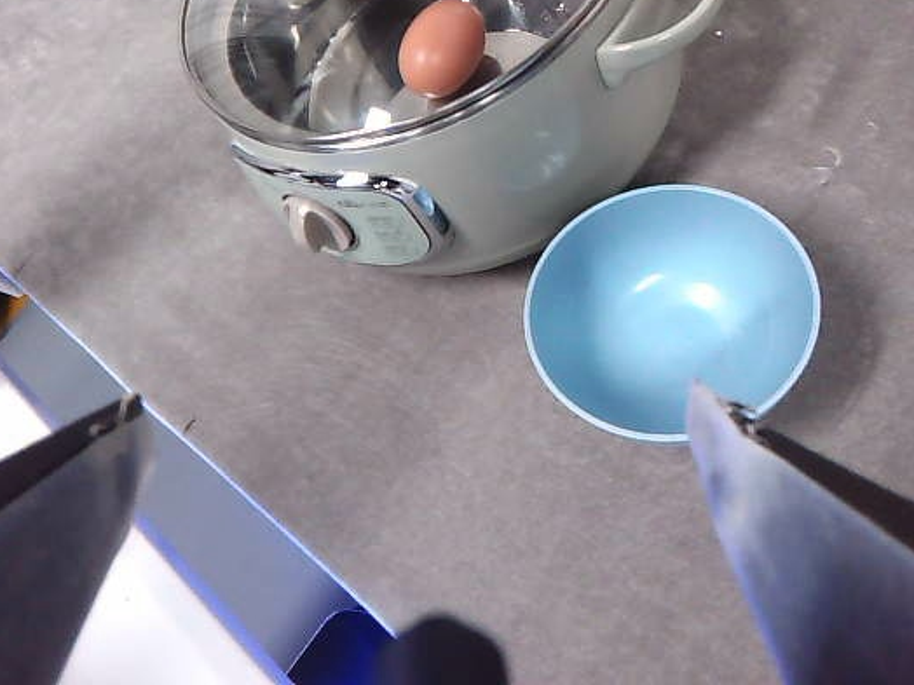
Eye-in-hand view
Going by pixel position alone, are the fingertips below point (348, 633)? no
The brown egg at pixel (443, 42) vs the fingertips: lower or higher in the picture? higher
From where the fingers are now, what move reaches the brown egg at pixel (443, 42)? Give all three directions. right by 0.4 in, then up by 1.2 in, then forward by 12.4 in
